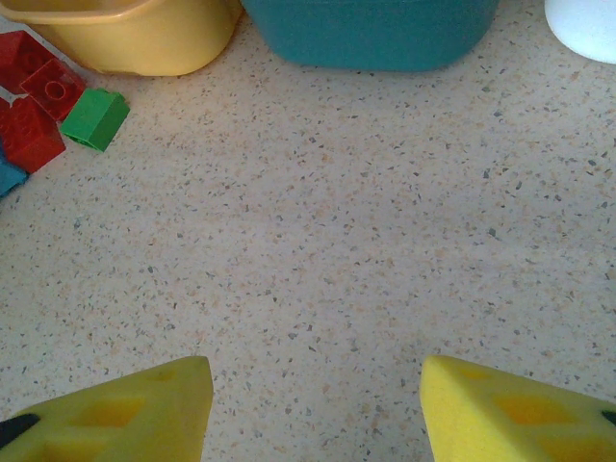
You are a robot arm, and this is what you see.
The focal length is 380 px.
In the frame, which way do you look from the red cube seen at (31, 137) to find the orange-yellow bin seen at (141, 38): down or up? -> Up.
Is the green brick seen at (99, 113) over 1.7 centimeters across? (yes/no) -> Yes.
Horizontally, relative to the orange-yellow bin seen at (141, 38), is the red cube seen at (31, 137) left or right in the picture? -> Left.
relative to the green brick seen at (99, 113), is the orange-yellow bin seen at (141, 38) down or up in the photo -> Up.
